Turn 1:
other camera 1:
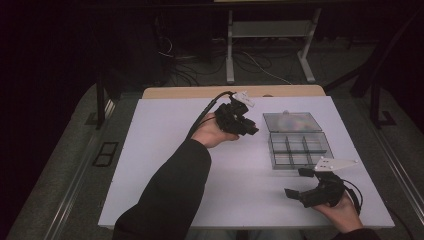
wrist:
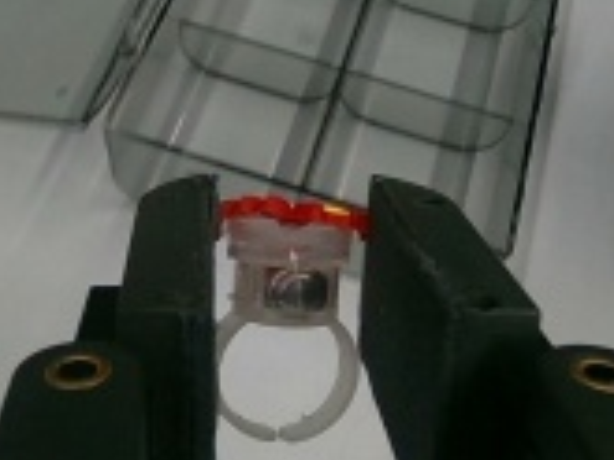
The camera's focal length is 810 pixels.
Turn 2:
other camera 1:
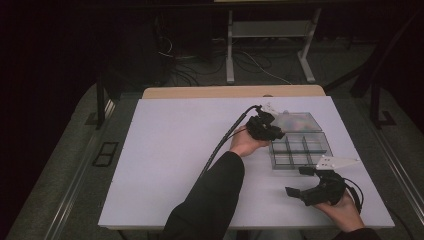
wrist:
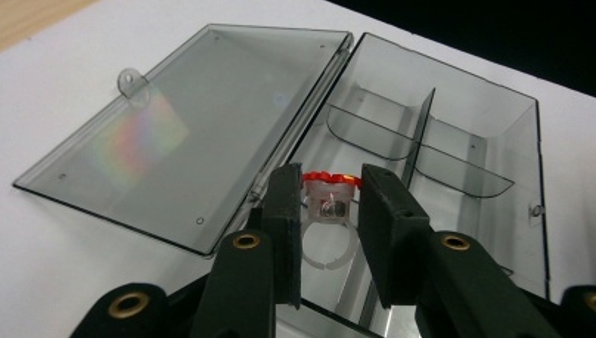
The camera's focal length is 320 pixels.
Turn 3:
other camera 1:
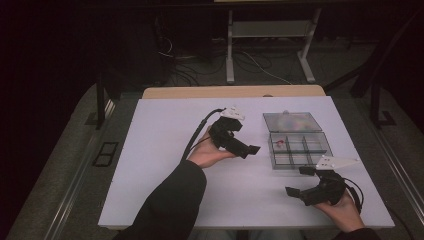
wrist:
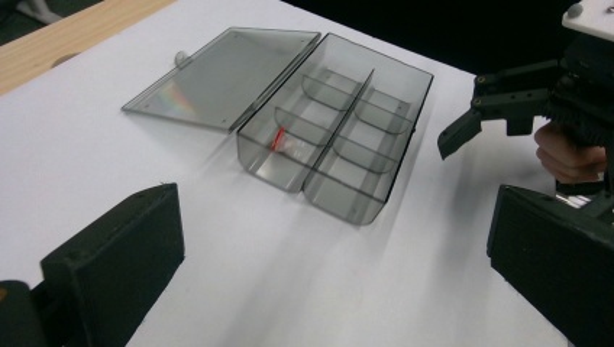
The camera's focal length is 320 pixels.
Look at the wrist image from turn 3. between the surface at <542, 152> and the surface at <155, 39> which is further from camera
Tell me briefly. Probably the surface at <155, 39>.
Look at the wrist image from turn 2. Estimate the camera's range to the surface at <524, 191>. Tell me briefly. I'd say 6.7 inches.
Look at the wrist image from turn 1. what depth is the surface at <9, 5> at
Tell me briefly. The depth is 11.8 inches.
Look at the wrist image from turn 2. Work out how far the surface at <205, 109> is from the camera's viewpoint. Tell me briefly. Roughly 8.5 inches from the viewpoint.
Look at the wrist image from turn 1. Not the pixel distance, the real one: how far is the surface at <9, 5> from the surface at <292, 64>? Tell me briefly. It's about 4.5 inches.
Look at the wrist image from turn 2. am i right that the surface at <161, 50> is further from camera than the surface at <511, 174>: Yes
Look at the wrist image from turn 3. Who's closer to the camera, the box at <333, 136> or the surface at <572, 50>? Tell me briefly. It's the surface at <572, 50>.
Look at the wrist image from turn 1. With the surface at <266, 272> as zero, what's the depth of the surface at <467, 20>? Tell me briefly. 8.4 inches more distance.
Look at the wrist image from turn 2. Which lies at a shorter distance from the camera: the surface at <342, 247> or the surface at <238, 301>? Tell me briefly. It looks like the surface at <238, 301> is nearer.
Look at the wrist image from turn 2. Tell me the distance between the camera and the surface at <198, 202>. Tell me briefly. The surface at <198, 202> sits about 7.0 inches away.
